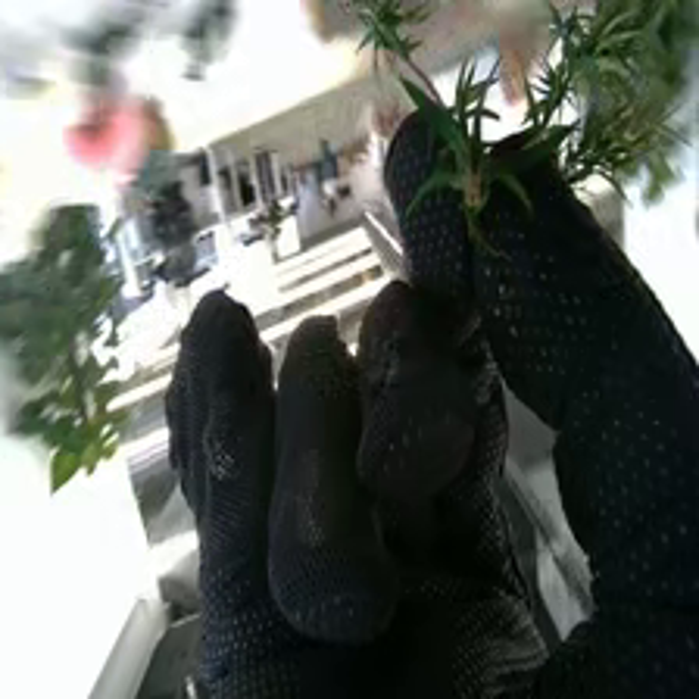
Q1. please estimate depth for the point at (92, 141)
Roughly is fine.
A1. Approximately 22 cm.

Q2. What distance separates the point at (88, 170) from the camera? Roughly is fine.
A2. The camera is 22 cm from the point at (88, 170).

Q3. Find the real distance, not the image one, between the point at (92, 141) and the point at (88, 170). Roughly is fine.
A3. Around 1 cm.

